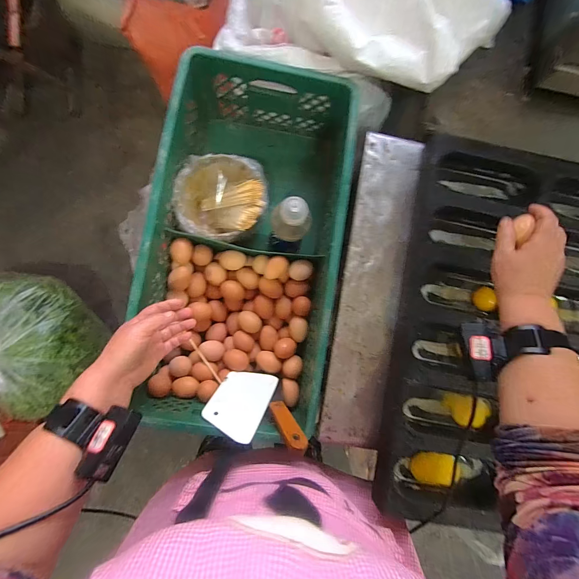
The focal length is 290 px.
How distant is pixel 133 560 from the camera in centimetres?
21.4

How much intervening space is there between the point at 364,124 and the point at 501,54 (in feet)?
1.01

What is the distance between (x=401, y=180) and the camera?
1.683 ft

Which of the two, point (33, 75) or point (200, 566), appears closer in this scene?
point (200, 566)

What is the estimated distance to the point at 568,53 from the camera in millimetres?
504

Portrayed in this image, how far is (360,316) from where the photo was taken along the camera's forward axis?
0.49m

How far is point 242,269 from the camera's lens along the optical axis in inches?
23.83

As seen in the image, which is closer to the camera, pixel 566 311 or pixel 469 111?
pixel 566 311

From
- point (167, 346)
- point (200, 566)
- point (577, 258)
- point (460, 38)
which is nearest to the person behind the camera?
point (200, 566)

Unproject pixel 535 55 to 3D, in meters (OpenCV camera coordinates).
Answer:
(0.484, -0.462, 0.577)

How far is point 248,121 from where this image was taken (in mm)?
676

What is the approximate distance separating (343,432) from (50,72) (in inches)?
70.37

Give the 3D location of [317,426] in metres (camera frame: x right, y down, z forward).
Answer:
(0.045, 0.221, 0.474)

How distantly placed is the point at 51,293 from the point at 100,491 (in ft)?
2.32

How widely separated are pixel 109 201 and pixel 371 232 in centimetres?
121.4

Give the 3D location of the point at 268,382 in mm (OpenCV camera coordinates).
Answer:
(-41, 177, 559)

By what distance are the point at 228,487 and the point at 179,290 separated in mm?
345

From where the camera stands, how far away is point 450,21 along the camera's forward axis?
19.16 inches

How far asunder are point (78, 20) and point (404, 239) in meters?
1.68

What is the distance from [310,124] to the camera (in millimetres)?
661

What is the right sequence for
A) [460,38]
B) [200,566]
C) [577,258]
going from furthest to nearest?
1. [577,258]
2. [460,38]
3. [200,566]

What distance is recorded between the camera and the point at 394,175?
51.4 centimetres

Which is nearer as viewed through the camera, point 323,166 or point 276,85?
point 276,85
